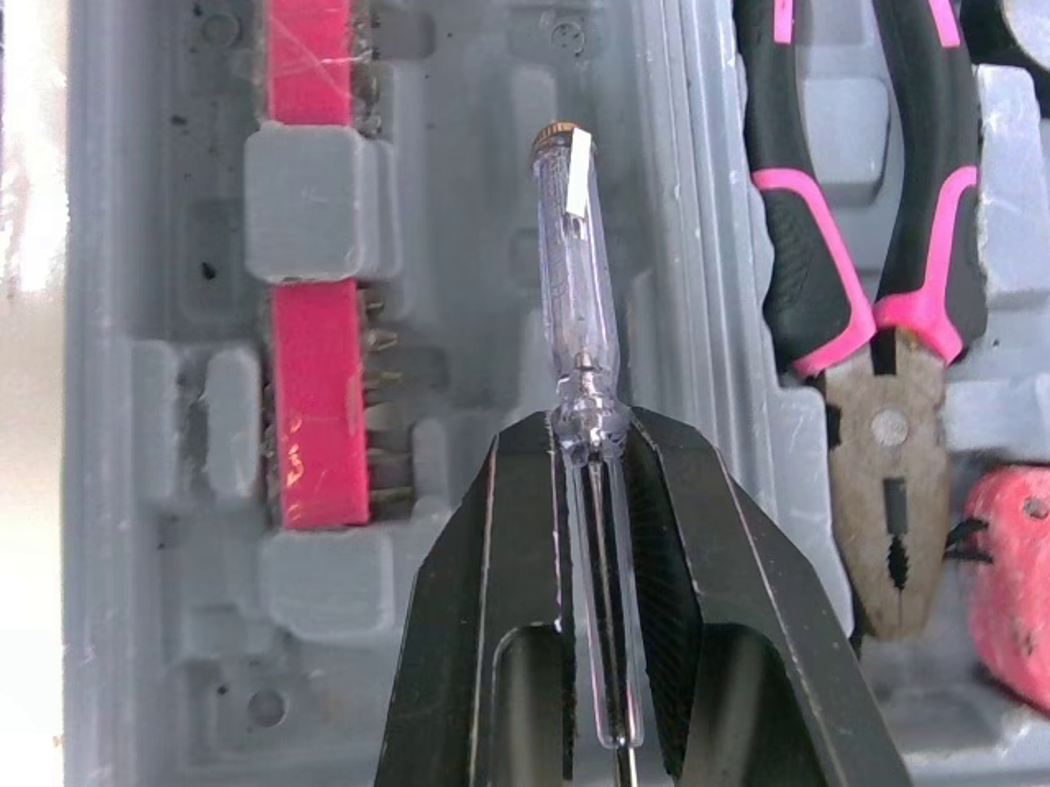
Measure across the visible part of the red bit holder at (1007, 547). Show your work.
Actual size ≈ 4.5 cm
Endpoints: (1007, 468), (1007, 686)
Apparent size = 686 - 468 = 218 px
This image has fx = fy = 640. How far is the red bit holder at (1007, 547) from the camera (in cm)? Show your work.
Distance from the camera = focal length · actual size / apparent size = 640 · 4.5 / 218 = 13.2 cm
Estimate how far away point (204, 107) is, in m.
0.132
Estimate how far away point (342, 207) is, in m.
0.123
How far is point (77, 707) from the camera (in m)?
0.113
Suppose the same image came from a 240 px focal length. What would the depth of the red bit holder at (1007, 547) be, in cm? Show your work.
Distance from the camera = focal length · actual size / apparent size = 240 · 4.5 / 218 = 5.0 cm
